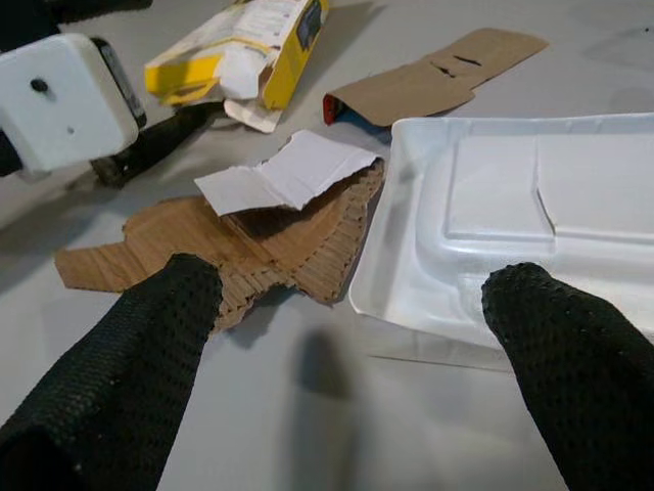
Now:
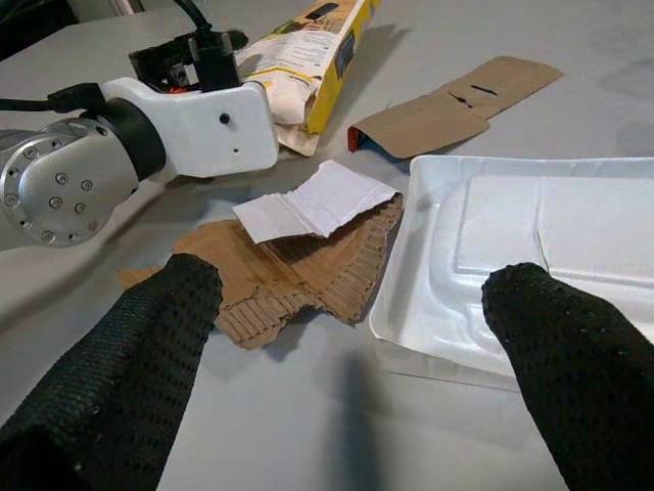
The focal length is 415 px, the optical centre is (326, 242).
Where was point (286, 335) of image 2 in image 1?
[254, 317]
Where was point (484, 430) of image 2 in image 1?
[482, 417]
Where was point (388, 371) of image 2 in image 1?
[371, 355]
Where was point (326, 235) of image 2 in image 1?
[299, 207]
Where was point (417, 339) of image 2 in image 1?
[404, 315]
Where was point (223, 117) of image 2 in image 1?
moved
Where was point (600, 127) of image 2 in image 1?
[590, 94]
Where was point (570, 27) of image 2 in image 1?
out of view
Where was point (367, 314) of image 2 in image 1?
[346, 291]
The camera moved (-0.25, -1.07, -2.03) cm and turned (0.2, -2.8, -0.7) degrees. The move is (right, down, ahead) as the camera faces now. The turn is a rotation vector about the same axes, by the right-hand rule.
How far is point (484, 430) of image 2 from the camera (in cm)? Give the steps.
In image 1: (482, 417)
Lens distortion: small
Corrected for the turn = (482, 417) rotated by (-0.2, 2.8, 0.7) degrees = (504, 424)
Disparity in x = 504 - 484 = 20 px
Pixels from centre = 504 - 326 = 178 px
Depth = (focal length * move right - pixels from centre * move ahead) / disparity = (415 * (-0.25) - 178 * (-2.03)) / 20 = (-103.75 - (-361.34)) / 20 = 257.59 / 20 = 12.9 cm
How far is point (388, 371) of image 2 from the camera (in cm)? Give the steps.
In image 1: (371, 355)
Lens distortion: small
Corrected for the turn = (371, 355) rotated by (-0.2, 2.8, 0.7) degrees = (390, 358)
Disparity in y = 358 - 371 = -13 px
Pixels from centre = 358 - 242 = 116 px
Depth = (focal length * move down - pixels from centre * move ahead) / disparity = (415 * (-1.07) - 116 * (-2.03)) / (-13) = (-444.05 - (-235.48)) / (-13) = -208.57 / (-13) = 16.0 cm
